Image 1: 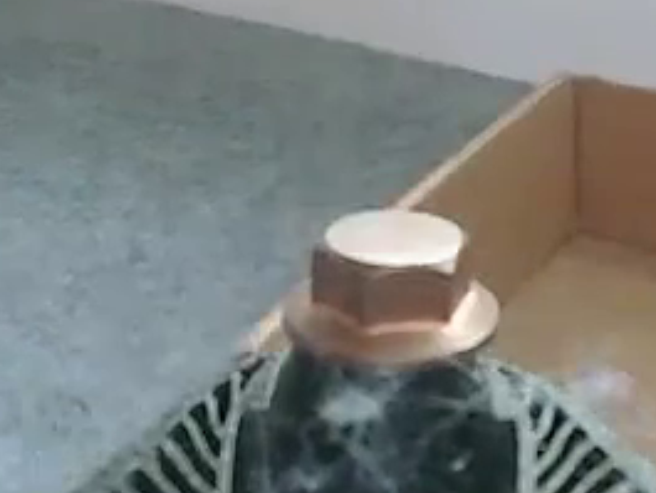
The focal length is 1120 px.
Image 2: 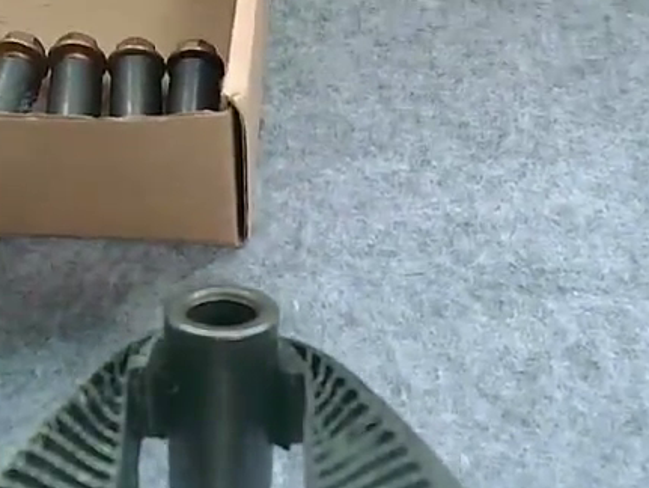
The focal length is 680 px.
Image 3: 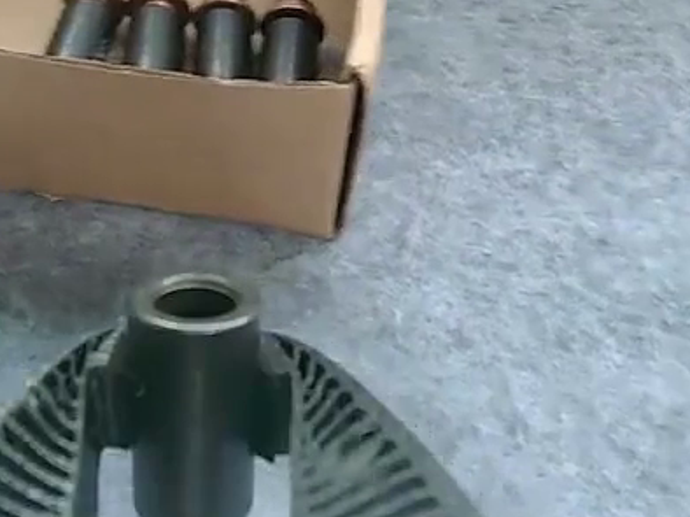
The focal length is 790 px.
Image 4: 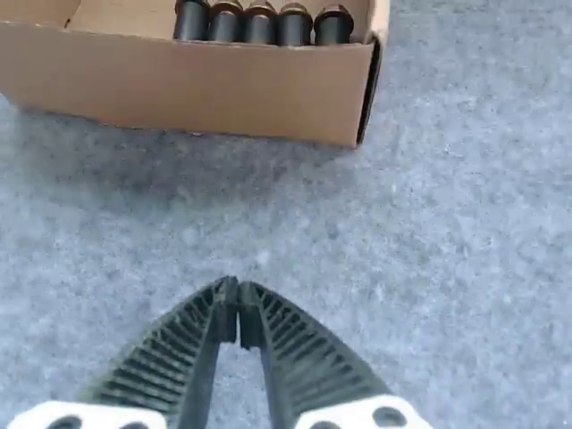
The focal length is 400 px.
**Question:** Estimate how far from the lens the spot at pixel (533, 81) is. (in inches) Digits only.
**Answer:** 7.8

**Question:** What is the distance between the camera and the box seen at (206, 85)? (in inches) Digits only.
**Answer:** 6.4

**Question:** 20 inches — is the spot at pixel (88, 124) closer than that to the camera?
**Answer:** yes

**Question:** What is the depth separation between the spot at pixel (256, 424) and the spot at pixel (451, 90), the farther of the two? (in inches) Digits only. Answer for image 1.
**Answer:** 16.0

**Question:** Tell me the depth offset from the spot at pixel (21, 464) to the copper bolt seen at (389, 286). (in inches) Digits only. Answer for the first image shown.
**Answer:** -8.6

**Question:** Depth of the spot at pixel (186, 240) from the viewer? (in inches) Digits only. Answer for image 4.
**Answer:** 6.9

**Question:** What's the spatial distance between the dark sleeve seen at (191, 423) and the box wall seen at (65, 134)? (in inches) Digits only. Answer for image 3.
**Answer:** 3.9

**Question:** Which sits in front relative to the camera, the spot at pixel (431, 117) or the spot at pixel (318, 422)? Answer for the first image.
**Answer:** spot at pixel (318, 422)

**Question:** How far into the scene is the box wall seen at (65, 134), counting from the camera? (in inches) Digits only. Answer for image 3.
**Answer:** 7.2

